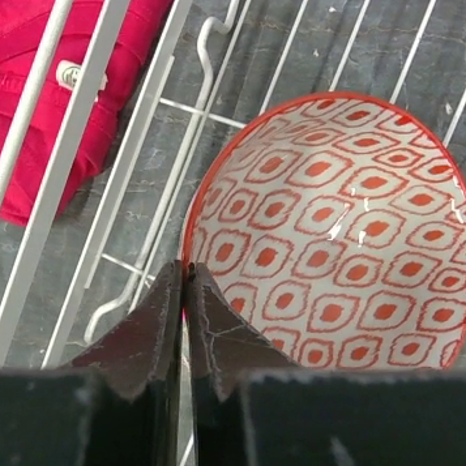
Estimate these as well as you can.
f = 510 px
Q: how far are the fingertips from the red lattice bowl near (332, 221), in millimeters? 68
